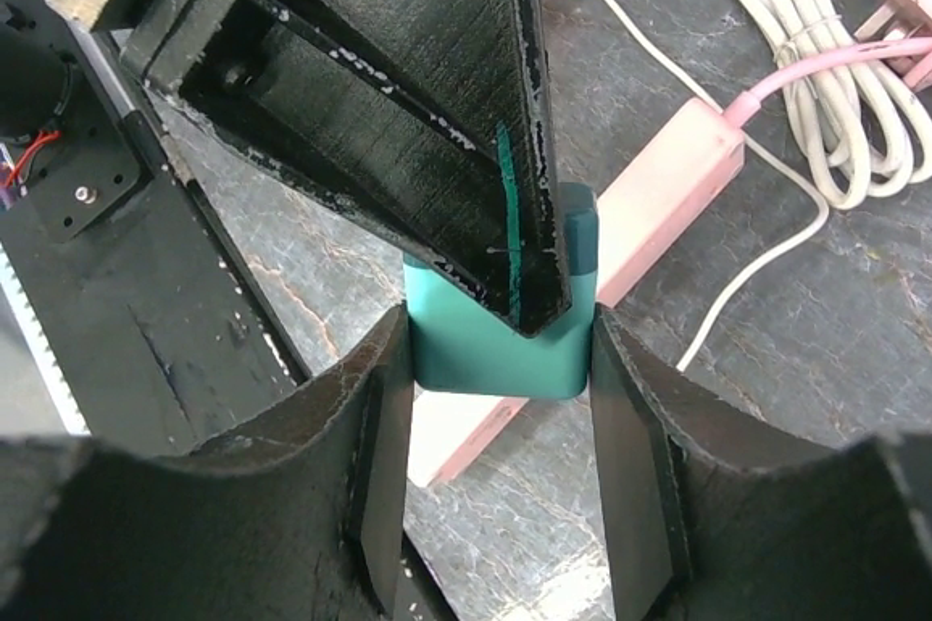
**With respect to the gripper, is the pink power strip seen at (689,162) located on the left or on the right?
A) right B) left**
A

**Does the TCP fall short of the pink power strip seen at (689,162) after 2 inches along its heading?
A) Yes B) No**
A

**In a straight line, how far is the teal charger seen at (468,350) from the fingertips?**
0.016 meters

